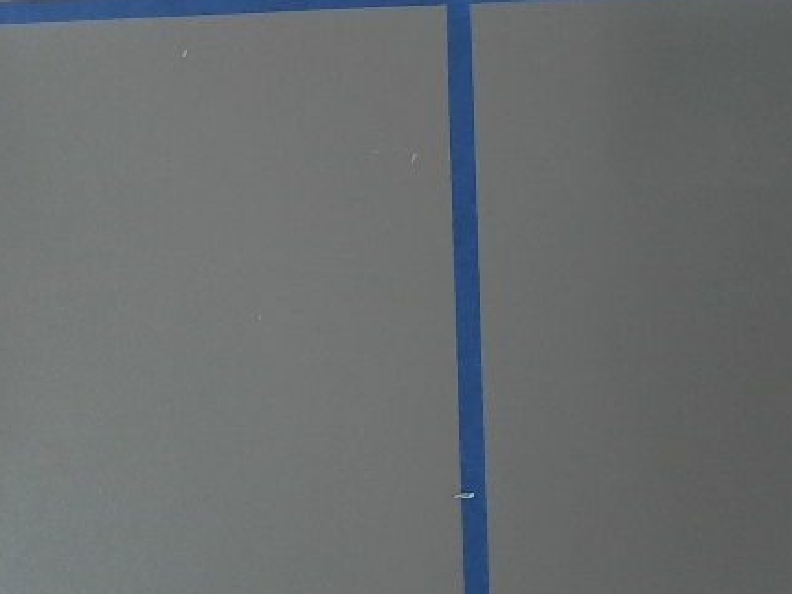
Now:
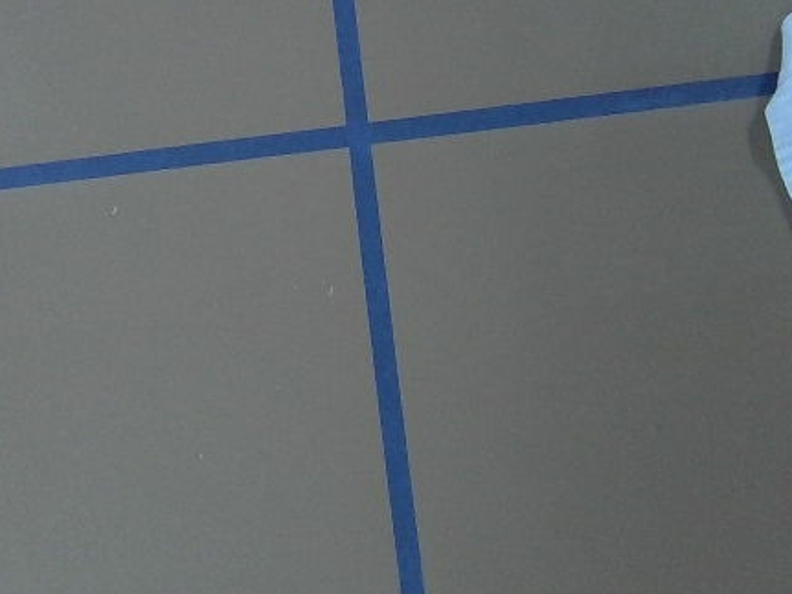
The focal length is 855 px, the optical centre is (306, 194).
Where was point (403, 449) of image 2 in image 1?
[476, 331]
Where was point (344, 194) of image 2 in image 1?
[437, 55]
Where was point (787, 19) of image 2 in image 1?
out of view
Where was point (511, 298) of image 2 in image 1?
[608, 182]
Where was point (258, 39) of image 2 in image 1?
out of view
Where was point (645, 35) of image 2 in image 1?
out of view
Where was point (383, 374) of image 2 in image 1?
[461, 251]
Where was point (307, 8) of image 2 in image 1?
out of view
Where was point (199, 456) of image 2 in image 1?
[258, 322]
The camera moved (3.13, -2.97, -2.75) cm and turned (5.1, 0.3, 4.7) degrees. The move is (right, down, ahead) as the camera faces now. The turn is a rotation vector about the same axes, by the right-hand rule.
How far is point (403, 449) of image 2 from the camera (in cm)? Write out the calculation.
Match in image 1: (476, 331)
Lens distortion: small
Without the rotation = (476, 331) rotated by (-5.1, -0.3, -4.7) degrees = (488, 396)
Parallax in x = 488 - 403 = 85 px
Pixels from centre = 488 - 306 = 182 px
Depth = (focal length * move right - pixels from centre * move ahead) / parallax = (855 * 3.13 - 182 * (-2.75)) / 85 = (2676.15 - (-500.5)) / 85 = 3176.65 / 85 = 37.4 cm
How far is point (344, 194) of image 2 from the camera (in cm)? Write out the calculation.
Match in image 1: (437, 55)
Lens distortion: small
Without the rotation = (437, 55) rotated by (-5.1, -0.3, -4.7) degrees = (422, 122)
Parallax in x = 422 - 344 = 78 px
Pixels from centre = 422 - 306 = 116 px
Depth = (focal length * move right - pixels from centre * move ahead) / parallax = (855 * 3.13 - 116 * (-2.75)) / 78 = (2676.15 - (-319)) / 78 = 2995.15 / 78 = 38.4 cm
